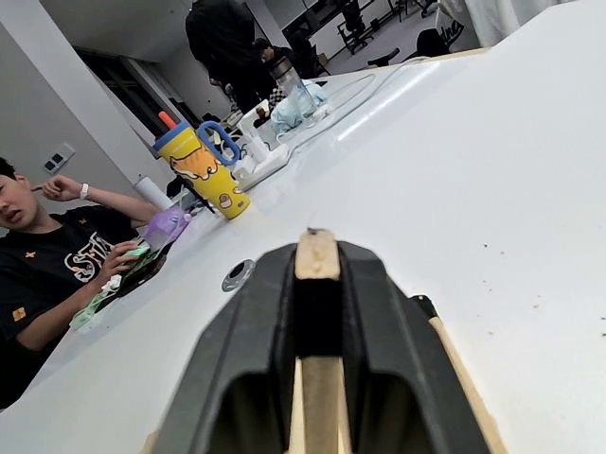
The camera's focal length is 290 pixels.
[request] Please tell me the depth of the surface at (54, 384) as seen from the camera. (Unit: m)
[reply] Somewhere near 0.549 meters.
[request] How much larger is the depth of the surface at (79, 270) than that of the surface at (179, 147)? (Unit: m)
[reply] By about 0.412 meters.
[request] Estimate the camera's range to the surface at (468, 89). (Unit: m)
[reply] That's 0.407 meters.
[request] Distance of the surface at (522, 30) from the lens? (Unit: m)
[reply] Approximately 0.440 meters.
